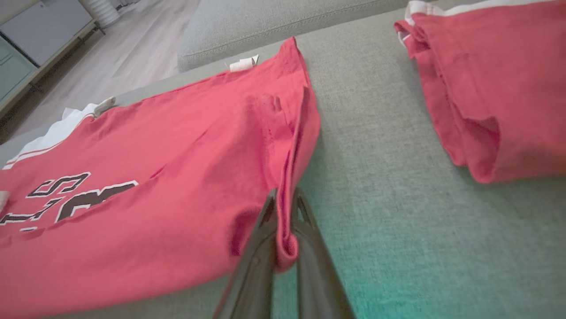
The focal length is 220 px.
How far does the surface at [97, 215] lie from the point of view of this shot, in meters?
Roughly 0.150 m from the viewpoint.
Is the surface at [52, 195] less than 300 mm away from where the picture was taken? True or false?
true
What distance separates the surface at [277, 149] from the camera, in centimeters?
It's roughly 14.0 cm from the lens.
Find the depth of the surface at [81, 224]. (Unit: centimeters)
The camera is 15.0 cm from the surface at [81, 224].
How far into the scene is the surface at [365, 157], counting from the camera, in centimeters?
I'd estimate 14.1 cm.
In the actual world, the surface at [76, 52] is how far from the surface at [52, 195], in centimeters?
Close to 306.3 cm.
